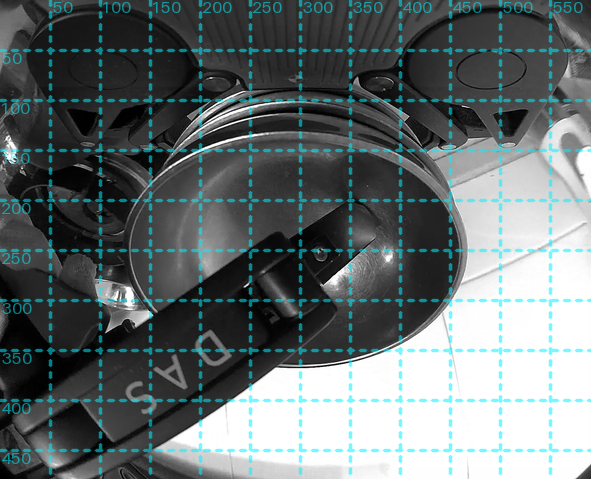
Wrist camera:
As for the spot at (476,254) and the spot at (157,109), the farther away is the spot at (476,254).
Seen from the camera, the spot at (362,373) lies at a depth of 13 inches.
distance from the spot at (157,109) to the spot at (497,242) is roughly 16 inches
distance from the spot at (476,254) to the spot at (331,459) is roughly 14 inches
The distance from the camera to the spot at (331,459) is 11 inches.
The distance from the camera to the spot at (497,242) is 12 inches.
